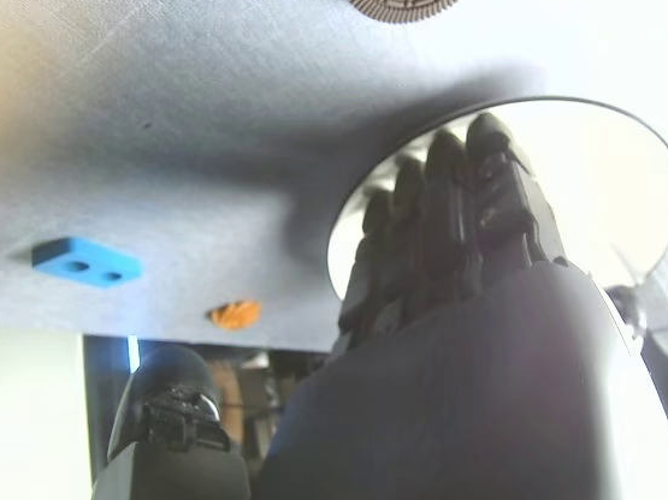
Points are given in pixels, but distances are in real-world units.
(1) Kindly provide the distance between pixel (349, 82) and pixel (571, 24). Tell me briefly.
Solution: Pixel (349, 82) and pixel (571, 24) are 8.3 cm apart.
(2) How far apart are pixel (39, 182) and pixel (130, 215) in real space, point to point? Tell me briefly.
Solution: distance from pixel (39, 182) to pixel (130, 215) is roughly 3.8 cm
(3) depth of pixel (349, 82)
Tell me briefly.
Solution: Along the camera's viewing axis, pixel (349, 82) is 14.1 cm out.
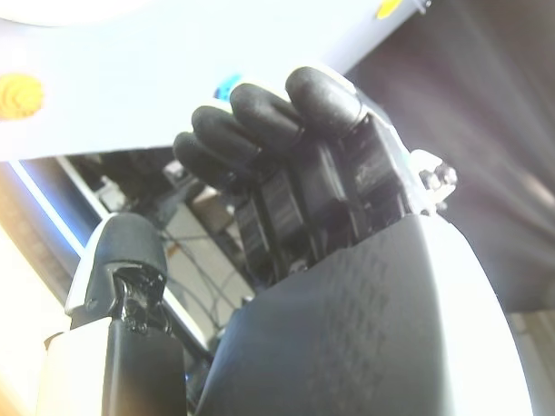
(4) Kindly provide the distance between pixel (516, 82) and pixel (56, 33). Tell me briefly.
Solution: Pixel (516, 82) and pixel (56, 33) are 72.4 cm apart.
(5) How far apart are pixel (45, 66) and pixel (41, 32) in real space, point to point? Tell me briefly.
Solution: distance from pixel (45, 66) to pixel (41, 32) is roughly 2.9 cm
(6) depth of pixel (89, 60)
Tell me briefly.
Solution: Along the camera's viewing axis, pixel (89, 60) is 24.6 cm out.
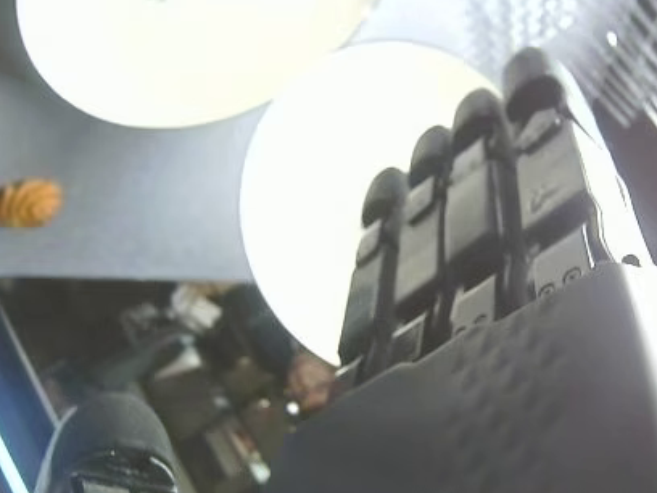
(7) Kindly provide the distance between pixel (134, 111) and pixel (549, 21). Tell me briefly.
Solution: Pixel (134, 111) and pixel (549, 21) are 41.6 cm apart.
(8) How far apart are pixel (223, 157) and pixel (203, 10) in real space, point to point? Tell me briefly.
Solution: distance from pixel (223, 157) to pixel (203, 10) is roughly 15.1 cm
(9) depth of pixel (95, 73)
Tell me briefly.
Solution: Along the camera's viewing axis, pixel (95, 73) is 26.2 cm out.
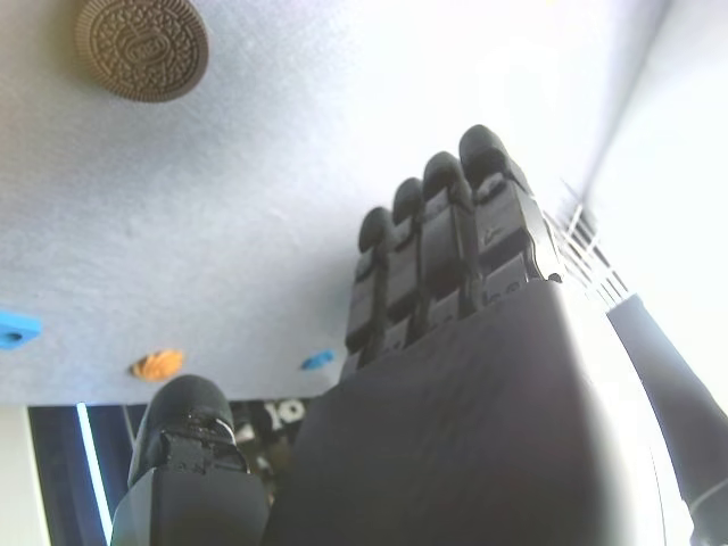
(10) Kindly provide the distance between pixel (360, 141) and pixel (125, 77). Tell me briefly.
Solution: Pixel (360, 141) and pixel (125, 77) are 13.2 cm apart.
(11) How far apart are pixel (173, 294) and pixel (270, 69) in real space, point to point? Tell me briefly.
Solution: distance from pixel (173, 294) to pixel (270, 69) is roughly 18.3 cm
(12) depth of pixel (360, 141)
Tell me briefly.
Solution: Along the camera's viewing axis, pixel (360, 141) is 24.4 cm out.
